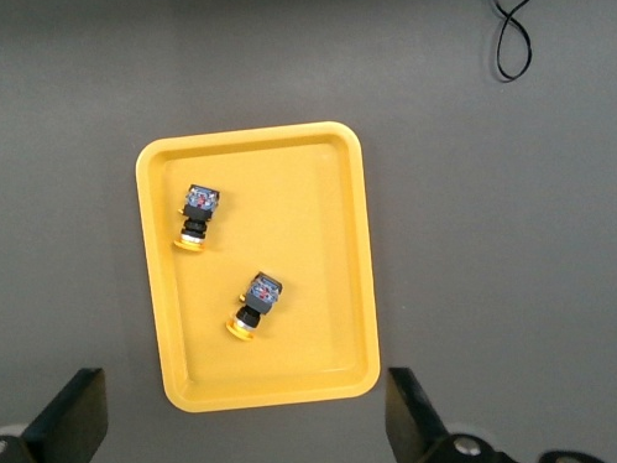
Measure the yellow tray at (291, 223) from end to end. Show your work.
True span ≈ 33.4 cm
Edges: (245, 130), (272, 403)
Span in the image = √((272 - 245)² + (403 - 130)²) = 274 px
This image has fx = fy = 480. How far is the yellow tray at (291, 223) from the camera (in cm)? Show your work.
Depth = focal length · true span / span in the image = 480 · 33.4 / 274 = 58.5 cm
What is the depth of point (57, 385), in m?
0.621
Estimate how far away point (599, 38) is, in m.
0.575
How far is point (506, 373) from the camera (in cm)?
61.0
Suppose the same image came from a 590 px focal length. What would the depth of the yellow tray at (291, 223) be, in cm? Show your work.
Depth = focal length · true span / span in the image = 590 · 33.4 / 274 = 71.9 cm
